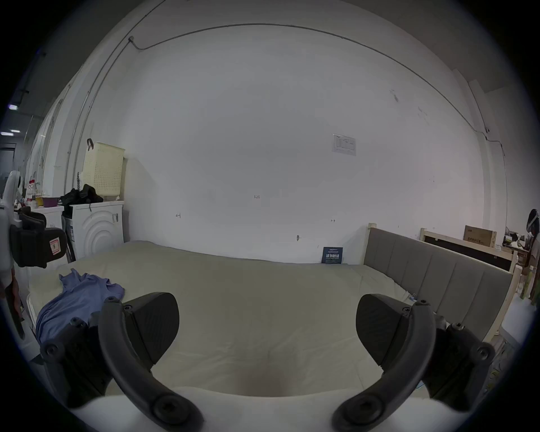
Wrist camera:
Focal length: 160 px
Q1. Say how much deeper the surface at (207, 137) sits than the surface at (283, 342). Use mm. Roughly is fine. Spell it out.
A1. seven hundred eighteen millimetres

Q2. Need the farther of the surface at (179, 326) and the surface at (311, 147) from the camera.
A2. the surface at (311, 147)

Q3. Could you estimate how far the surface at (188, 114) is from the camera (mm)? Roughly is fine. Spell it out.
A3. one thousand ninety-two millimetres

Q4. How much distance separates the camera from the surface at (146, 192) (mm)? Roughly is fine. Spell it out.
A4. one thousand one hundred fifty millimetres

